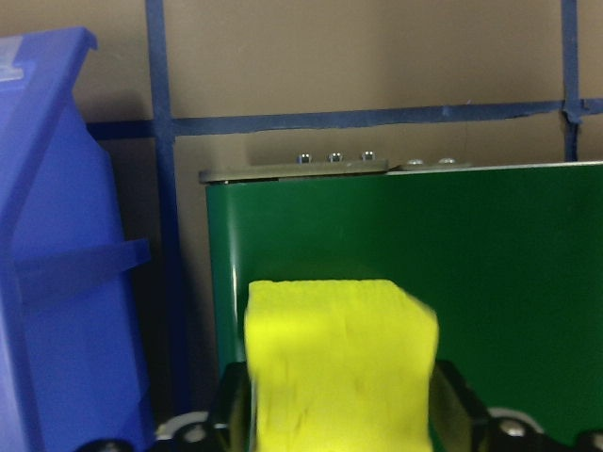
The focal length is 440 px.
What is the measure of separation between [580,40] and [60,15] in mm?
296

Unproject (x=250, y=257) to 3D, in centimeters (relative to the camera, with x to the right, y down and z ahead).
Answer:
(-2.3, 1.3, 18.4)

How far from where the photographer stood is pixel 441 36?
0.249 m

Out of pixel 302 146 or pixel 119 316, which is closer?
pixel 119 316

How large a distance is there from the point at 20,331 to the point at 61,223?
0.058 m

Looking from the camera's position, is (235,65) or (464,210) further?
(235,65)

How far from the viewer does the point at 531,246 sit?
19.0cm

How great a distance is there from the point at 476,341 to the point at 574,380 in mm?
49

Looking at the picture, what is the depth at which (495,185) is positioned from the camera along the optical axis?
0.612 ft

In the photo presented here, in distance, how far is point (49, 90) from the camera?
0.536ft

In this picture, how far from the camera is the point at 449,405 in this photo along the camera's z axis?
0.119 m

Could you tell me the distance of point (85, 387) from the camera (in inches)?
6.50

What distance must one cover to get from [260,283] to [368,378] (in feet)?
0.196

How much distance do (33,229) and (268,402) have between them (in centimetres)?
9.6

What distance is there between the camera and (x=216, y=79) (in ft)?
0.804

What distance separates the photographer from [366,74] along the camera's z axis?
24.9 centimetres

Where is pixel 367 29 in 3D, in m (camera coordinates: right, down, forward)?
(0.036, -0.112, 0.247)

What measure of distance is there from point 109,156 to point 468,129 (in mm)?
205

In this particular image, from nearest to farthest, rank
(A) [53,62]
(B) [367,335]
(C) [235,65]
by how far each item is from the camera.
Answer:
(B) [367,335] < (A) [53,62] < (C) [235,65]

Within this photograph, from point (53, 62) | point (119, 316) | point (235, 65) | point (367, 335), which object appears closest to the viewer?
point (367, 335)

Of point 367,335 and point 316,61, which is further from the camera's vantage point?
point 316,61

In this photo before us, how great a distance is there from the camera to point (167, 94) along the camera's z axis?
0.244m

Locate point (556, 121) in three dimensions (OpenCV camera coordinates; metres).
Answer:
(0.148, -0.062, 0.256)
